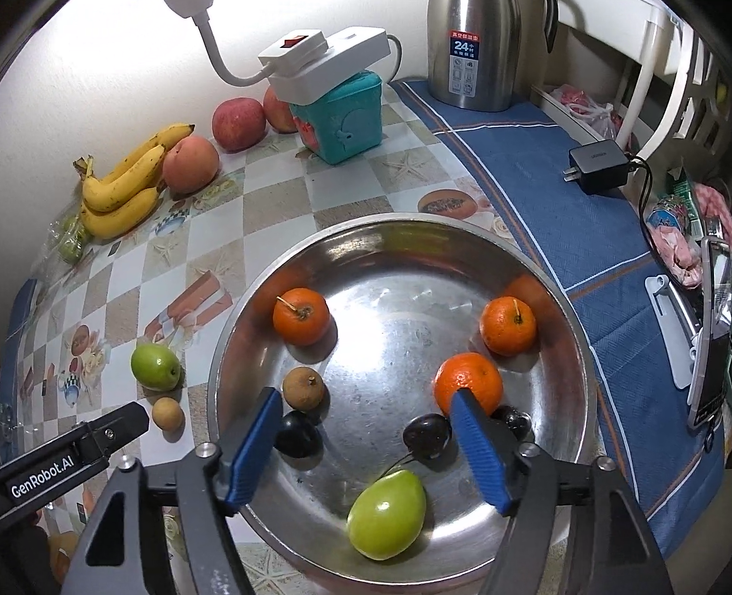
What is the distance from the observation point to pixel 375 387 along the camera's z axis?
178mm

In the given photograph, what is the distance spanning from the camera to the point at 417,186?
9.91 inches

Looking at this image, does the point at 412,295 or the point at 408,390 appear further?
the point at 412,295

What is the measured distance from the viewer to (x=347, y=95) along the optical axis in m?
0.211

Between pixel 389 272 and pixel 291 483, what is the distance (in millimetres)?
159

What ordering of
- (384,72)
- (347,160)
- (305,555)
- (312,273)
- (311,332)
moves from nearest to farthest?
1. (305,555)
2. (311,332)
3. (312,273)
4. (347,160)
5. (384,72)

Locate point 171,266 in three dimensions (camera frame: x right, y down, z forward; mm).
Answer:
(-195, -34, 246)

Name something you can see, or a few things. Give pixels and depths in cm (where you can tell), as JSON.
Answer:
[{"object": "power strip", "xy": [337, 63]}, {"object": "small brown fruit", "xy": [167, 414], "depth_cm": 16.2}, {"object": "charger", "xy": [598, 164]}, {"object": "green fruit", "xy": [387, 513], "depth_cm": 11.4}, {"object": "steel bowl", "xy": [551, 285], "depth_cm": 15.9}, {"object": "steel kettle", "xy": [475, 47]}]

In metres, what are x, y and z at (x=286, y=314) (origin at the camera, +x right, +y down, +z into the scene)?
(-0.048, 0.010, 0.172)

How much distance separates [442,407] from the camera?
14.7cm

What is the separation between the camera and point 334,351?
0.192 meters

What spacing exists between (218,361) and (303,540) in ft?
0.394

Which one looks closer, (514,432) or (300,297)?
(514,432)

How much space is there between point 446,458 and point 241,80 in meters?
0.293

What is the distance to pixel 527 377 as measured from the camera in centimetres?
16.5

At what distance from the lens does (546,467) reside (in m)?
0.056

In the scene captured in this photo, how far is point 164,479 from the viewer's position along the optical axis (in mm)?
55

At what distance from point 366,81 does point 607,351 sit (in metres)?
0.304
